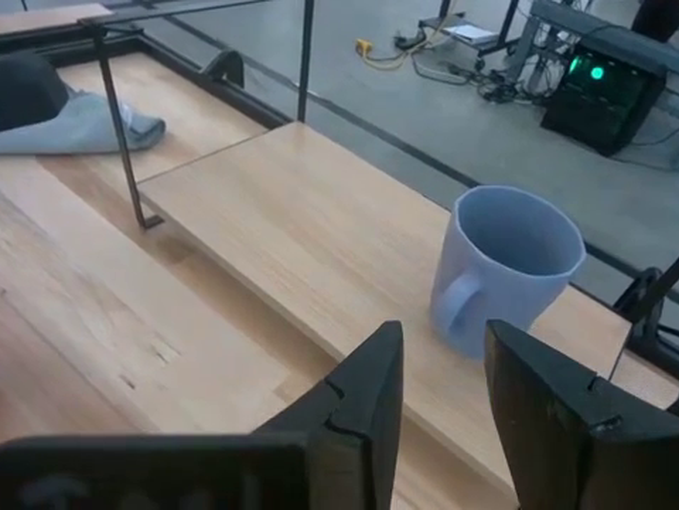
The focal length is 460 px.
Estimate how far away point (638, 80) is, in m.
2.36
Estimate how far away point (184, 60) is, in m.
0.63
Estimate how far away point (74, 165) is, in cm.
46.3
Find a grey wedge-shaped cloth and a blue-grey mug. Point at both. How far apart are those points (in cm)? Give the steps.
Grey wedge-shaped cloth: pixel (78, 133), depth ≈ 46.5 cm
Blue-grey mug: pixel (512, 247), depth ≈ 34.0 cm
Gap in the image plane ≈ 42.9 cm
Depth gap = 46.5 - 34.0 = 12.5 cm
Distance = √(gap in the image plane² + depth gap²) = √(42.9² + 12.5²) = 44.7 cm
